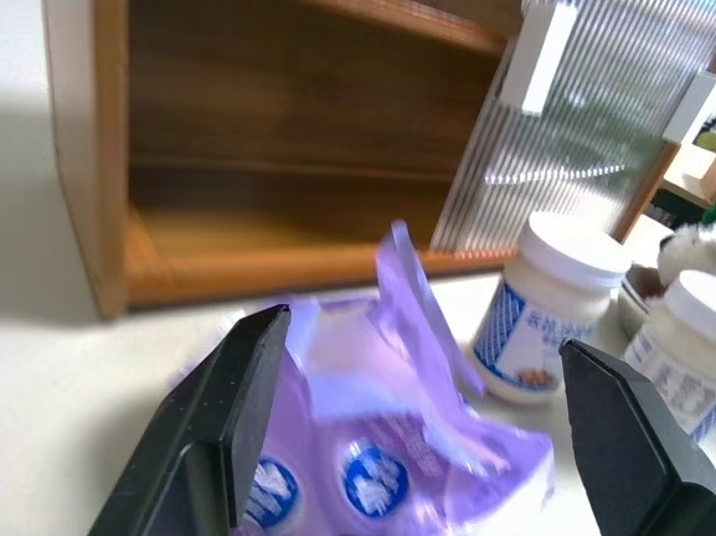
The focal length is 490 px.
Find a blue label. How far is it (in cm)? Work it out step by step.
Pixel: (376, 478)
Edge pixels: (352, 460), (398, 505)
Span in pixels = sqrt((398 - 352)**2 + (505 - 460)**2) = 64 px
Real span ~ 2.0 cm
Distance from the camera = focal length * real span / span in pixels = 490 * 2.0 / 64 = 15.3 cm
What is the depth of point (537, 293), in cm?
24.6
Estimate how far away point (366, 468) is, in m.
0.153
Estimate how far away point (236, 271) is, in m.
0.277
